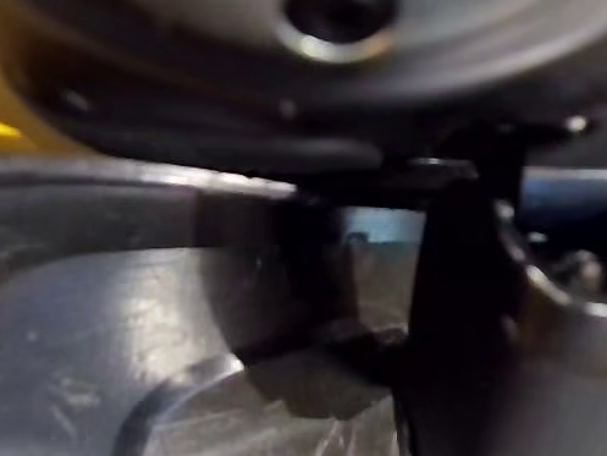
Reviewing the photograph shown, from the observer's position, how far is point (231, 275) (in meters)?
0.090

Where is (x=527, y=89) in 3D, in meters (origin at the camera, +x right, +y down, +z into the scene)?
(0.028, -0.017, 0.043)

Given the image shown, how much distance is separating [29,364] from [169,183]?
0.143 ft

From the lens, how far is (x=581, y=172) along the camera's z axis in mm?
40

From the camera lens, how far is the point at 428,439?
0.059 meters

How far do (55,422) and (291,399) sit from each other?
0.054 meters

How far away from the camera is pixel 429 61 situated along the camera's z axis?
4.8 cm

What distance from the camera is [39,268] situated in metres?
0.075

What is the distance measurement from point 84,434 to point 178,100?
0.253 ft

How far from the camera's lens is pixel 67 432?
0.080 metres

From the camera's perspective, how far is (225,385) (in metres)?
0.097

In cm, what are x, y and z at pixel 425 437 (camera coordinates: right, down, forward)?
(2.1, 3.6, 6.0)

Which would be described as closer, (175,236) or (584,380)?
(584,380)

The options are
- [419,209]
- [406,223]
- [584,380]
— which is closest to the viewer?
[584,380]

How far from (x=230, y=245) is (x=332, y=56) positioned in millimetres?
52

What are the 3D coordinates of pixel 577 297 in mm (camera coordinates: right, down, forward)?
(29, 7, 35)

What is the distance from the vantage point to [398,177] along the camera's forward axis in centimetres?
7.2

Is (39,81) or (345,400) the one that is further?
(345,400)

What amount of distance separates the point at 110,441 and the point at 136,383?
1.3cm

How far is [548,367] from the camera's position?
0.039 meters

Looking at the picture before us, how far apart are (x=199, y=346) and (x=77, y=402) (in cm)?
2.6

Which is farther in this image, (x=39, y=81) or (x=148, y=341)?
(x=148, y=341)

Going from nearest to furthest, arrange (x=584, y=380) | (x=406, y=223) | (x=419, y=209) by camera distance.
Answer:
(x=584, y=380) → (x=419, y=209) → (x=406, y=223)
